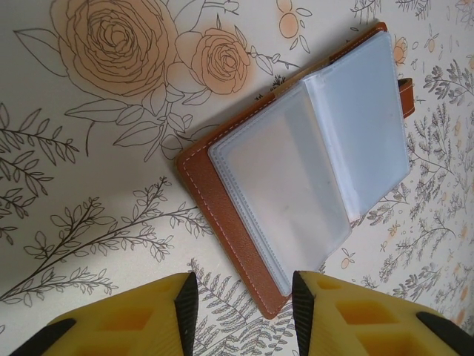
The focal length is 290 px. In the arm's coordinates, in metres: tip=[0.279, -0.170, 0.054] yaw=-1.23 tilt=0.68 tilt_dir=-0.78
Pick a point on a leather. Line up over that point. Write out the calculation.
Leather: pixel (196, 170)
Going straight down, the gripper lands at: (188, 244)
Error right in the picture ≈ 0.002 m
Error up in the picture ≈ 0.033 m
Picture right, in the arm's axes = (cos(yaw), sin(yaw)) = (cos(-1.23), sin(-1.23)) = (0.334, -0.942)
Picture up, in the arm's axes = (-sin(yaw), cos(yaw)) = (0.942, 0.334)
Move = error right · picture right + error up · picture up = 0.002 · (0.334, -0.942) + 0.033 · (0.942, 0.334) = (0.032, 0.009) m
Goal = tip + move = (0.279, -0.170) + (0.032, 0.009) = (0.311, -0.161) m
Distance to move = √(0.032² + 0.009²) = 0.033 m
Lined up before the move (within 0.02 m)? 0.033 ≥ 0.02, so no
